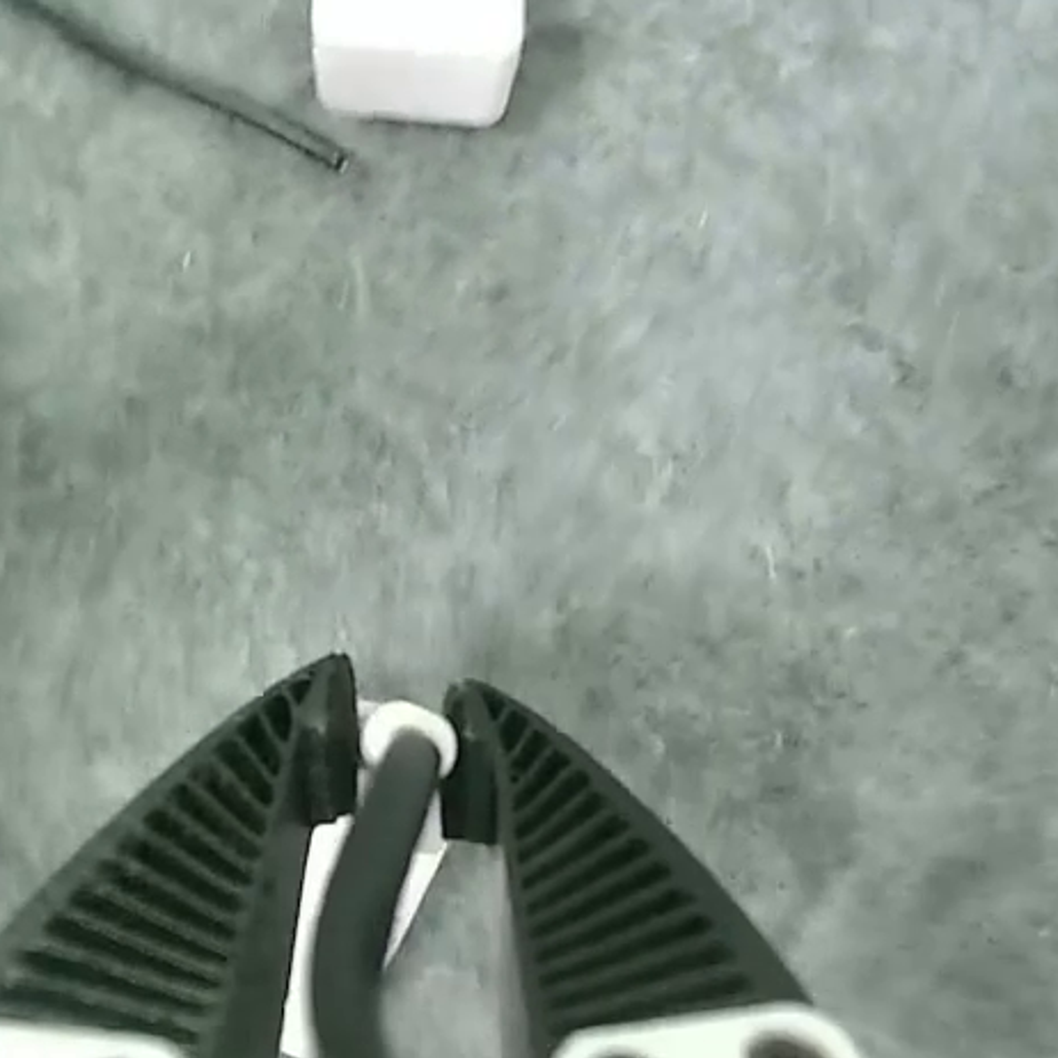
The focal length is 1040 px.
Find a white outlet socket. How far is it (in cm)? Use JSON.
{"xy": [413, 56], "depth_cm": 14.5}
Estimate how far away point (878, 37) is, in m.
0.151
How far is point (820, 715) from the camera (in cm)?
16.0
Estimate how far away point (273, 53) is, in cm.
14.9
